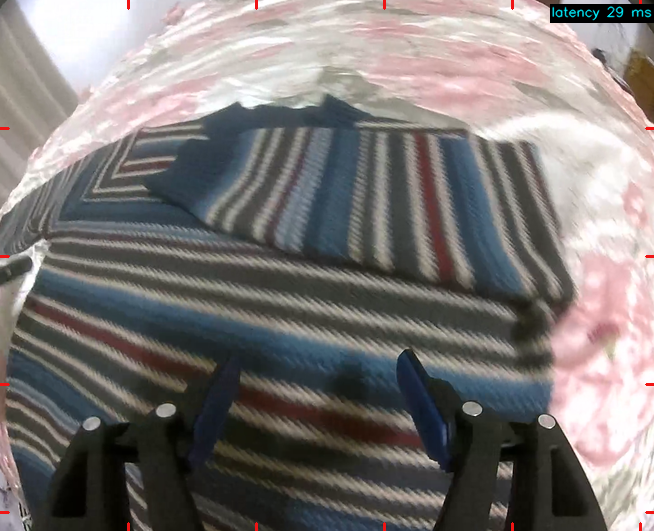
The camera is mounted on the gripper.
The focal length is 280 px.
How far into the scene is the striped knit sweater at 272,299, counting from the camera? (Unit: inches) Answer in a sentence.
From the look of it, the striped knit sweater at 272,299 is 7.1 inches from the camera.

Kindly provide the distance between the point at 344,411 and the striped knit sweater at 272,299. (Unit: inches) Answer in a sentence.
The 3D distance between the point at 344,411 and the striped knit sweater at 272,299 comes to 3.3 inches.

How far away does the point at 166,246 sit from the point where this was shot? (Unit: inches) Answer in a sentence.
The z-distance from the camera to the point at 166,246 is 8.3 inches.

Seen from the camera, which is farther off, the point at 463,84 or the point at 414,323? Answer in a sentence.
Measured from the camera, the farther of the point at 463,84 and the point at 414,323 is the point at 463,84.

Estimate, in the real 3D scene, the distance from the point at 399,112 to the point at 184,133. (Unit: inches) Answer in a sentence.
From the point at 399,112 to the point at 184,133 it is 10.2 inches.

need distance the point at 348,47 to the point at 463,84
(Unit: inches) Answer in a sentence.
The point at 348,47 and the point at 463,84 are 8.0 inches apart.

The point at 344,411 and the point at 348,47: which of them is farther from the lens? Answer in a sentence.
Between the point at 344,411 and the point at 348,47, the more distant from the lens is the point at 348,47.

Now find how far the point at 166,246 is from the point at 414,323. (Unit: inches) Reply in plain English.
Straight-line distance, the point at 414,323 to the point at 166,246: 8.0 inches.

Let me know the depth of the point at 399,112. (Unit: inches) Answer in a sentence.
The distance from the camera to the point at 399,112 is 10.8 inches.

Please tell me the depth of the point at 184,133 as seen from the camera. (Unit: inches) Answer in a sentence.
From where the picture was taken, the point at 184,133 is about 11.3 inches away.

